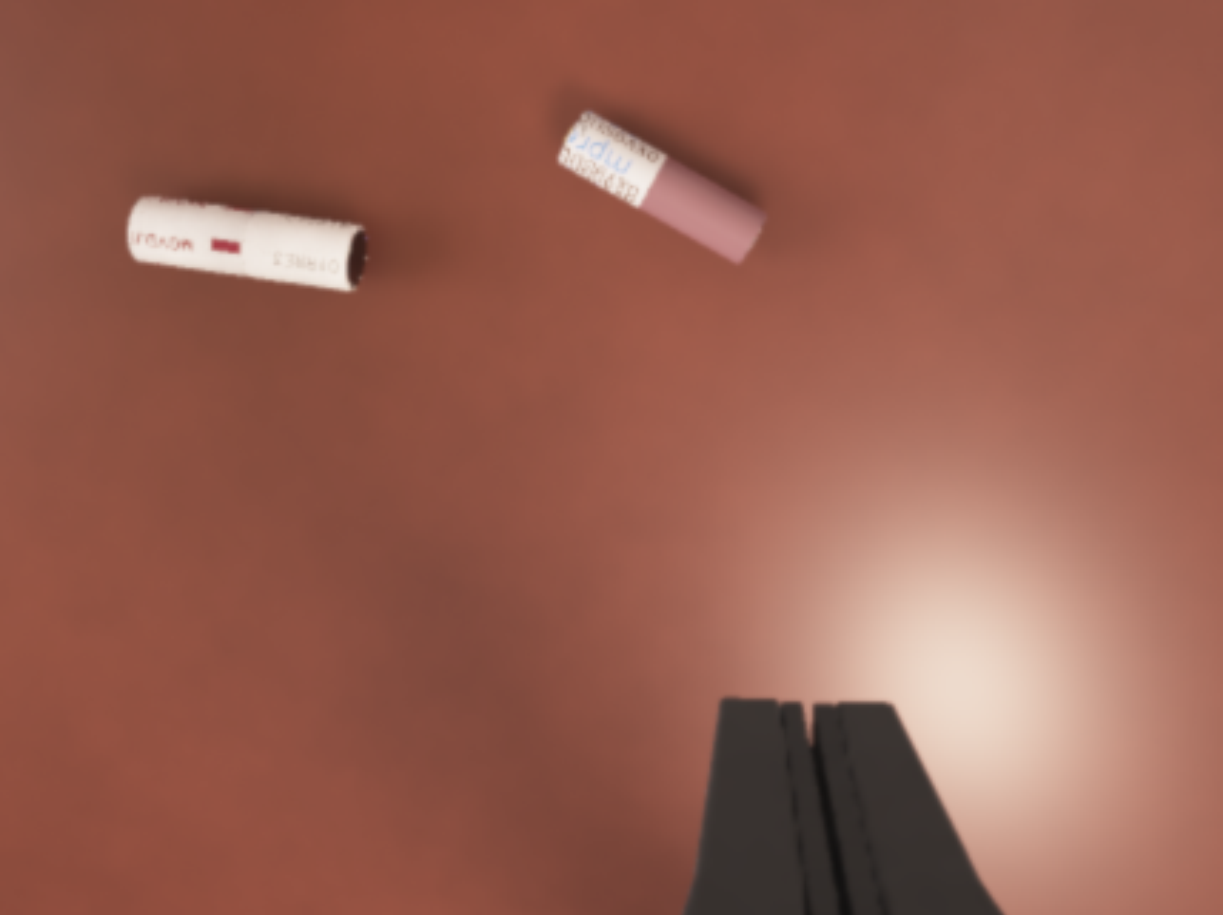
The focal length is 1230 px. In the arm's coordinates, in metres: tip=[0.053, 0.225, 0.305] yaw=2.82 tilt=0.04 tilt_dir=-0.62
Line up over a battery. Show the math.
Battery: at (662, 186)
Spot straight below the gripper: (754, 259)
Error right in the picture ≈ -0.029 m
Error up in the picture ≈ 0.023 m
Picture right, in the arm's axes = (cos(yaw), sin(yaw)) = (cos(2.82), sin(2.82)) = (-0.949, 0.316)
Picture up, in the arm's axes = (-sin(yaw), cos(yaw)) = (-0.316, -0.949)
Move = error right × picture right + error up × picture up = -0.029 × (-0.949, 0.316) + 0.023 × (-0.316, -0.949) = (0.020, -0.031) m
New position = tip + move = (0.053, 0.225) + (0.020, -0.031) = (0.073, 0.194) m
Length of the move = √(0.020² + (-0.031)²) = 0.037 m
Lined up to begin with (within 0.02 m)? 0.037 ≥ 0.02, so no
